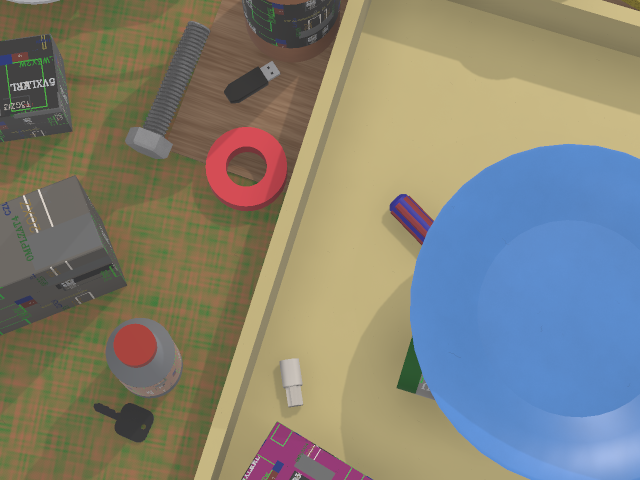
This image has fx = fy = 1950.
1. What's the distance to the plug at (251, 83) from the camera position?
A. 154 cm
B. 88 cm
A
2. What's the distance from my viewpoint to the bottle at (144, 357)?
A. 138 cm
B. 97 cm
C. 197 cm
A
3. What is the distance between the camera and pixel (513, 429)?
A. 513 cm
B. 141 cm
C. 334 cm
D. 217 cm
B
4. Work out how far pixel (588, 201) is from the camera's viewpoint.
A. 243 cm
B. 146 cm
B
5. distance camera pixel (122, 379)
A. 400 cm
B. 283 cm
C. 142 cm
D. 200 cm
C
6. What depth does the camera see pixel (386, 20) at?
A. 83 cm
B. 155 cm
C. 289 cm
B
